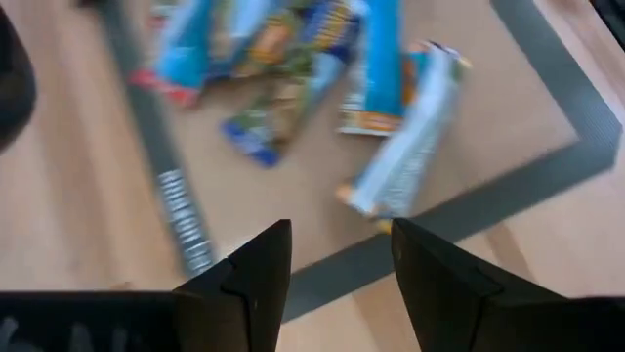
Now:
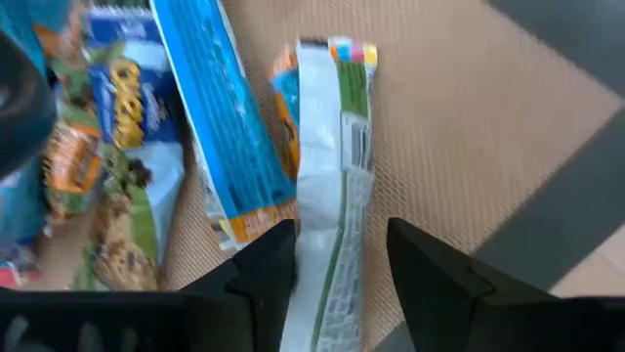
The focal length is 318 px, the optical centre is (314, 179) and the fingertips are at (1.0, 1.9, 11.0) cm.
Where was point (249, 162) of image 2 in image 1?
[385, 85]
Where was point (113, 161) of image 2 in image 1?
[299, 54]
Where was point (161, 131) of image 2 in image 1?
[337, 50]
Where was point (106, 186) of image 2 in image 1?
[288, 66]
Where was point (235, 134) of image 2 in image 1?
[385, 68]
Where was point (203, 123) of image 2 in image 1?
[372, 55]
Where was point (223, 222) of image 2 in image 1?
[355, 112]
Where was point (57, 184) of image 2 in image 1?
[258, 51]
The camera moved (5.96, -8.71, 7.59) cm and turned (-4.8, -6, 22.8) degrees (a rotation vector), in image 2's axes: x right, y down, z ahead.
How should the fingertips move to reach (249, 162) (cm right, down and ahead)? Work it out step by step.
Match in image 1: (385, 85)
Lens distortion: small
Without the rotation = (385, 85) rotated by (4.8, 6, -22.8) degrees = (373, 25)
Disparity in y = 25 - 162 = -137 px
Pixels from centre = 25 - 179 = -154 px
Depth = (focal length * move down - pixels from centre * move ahead) / disparity = (318 * (-8.71) - (-154) * 7.59) / (-137) = (-2769.78 - (-1168.86)) / (-137) = -1600.92 / (-137) = 11.7 cm
Right of the camera = (x - centre x) * depth / focal length = (249 - 314) * 11.7 / 318 = -2.4 cm
Down from the camera = (y - centre y) * depth / focal length = (162 - 179) * 11.7 / 318 = -0.6 cm
Offset = (right, down, depth) - fingertips = (-2.4, -0.6, 11.7) - (1.0, 1.9, 11.0) = (-3.4, -2.5, 0.7) cm
Between the fingers? no
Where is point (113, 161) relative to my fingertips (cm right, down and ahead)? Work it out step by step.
Match in image 1: (299, 54)
Lens distortion: small
Without the rotation = (299, 54) rotated by (4.8, 6, -22.8) degrees = (278, 34)
Disparity in x = 278 - 113 = 165 px
Pixels from centre = 278 - 314 = -36 px
Depth = (focal length * move right - pixels from centre * move ahead) / disparity = (318 * 5.96 - (-36) * 7.59) / 165 = (1895.28 - (-273.24)) / 165 = 2168.52 / 165 = 13.1 cm
Right of the camera = (x - centre x) * depth / focal length = (113 - 314) * 13.1 / 318 = -8.3 cm
Down from the camera = (y - centre y) * depth / focal length = (161 - 179) * 13.1 / 318 = -0.7 cm
Offset = (right, down, depth) - fingertips = (-8.3, -0.7, 13.1) - (1.0, 1.9, 11.0) = (-9.3, -2.6, 2.1) cm
Between the fingers? no
